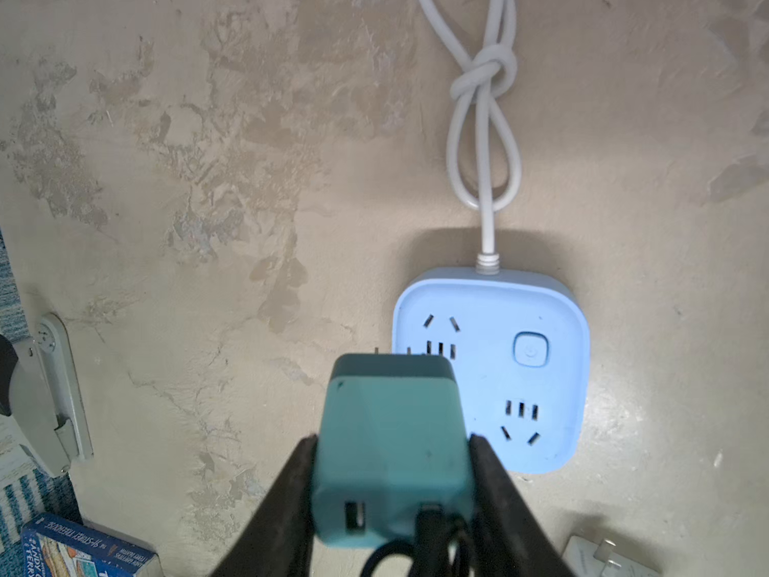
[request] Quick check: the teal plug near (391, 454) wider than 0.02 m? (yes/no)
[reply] Yes
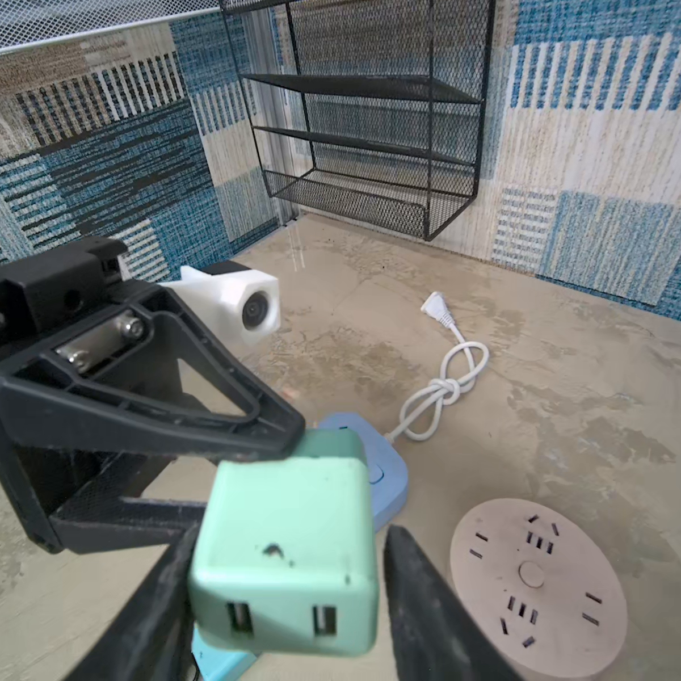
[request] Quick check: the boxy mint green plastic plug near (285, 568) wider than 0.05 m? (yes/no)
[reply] No
